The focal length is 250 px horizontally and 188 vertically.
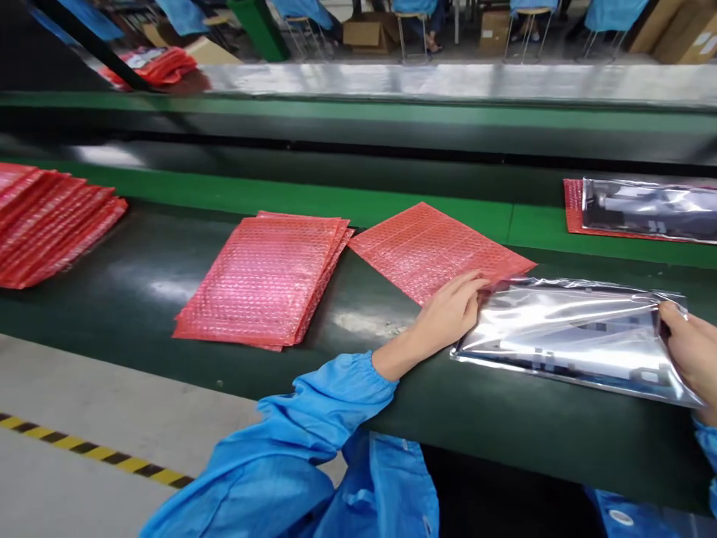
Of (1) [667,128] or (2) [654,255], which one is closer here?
(2) [654,255]

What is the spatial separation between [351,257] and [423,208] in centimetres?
18.9

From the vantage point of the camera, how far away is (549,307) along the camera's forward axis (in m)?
0.286

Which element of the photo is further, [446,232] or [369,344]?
[446,232]

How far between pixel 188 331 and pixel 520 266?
514 mm

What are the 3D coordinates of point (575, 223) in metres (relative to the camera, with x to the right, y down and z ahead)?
(0.389, -0.111, 0.365)

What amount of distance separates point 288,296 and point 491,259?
1.083 ft

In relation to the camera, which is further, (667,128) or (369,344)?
(667,128)

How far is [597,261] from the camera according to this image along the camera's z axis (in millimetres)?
320

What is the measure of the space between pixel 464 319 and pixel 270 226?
398mm

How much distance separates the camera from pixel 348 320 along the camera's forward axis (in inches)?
16.33

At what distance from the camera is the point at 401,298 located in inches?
16.10

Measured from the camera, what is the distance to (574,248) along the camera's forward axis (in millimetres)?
344

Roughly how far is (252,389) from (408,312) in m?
0.263

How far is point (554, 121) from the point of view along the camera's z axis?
57.4cm

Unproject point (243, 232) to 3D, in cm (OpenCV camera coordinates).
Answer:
(-19.5, -8.7, 51.8)

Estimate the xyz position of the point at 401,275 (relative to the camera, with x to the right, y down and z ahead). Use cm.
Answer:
(7.1, 1.5, 41.5)

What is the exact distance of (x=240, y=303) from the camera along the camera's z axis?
44.0cm

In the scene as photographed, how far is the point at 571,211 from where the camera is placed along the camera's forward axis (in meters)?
0.380

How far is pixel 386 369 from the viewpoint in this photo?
308 millimetres

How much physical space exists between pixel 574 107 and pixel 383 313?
35.07 inches
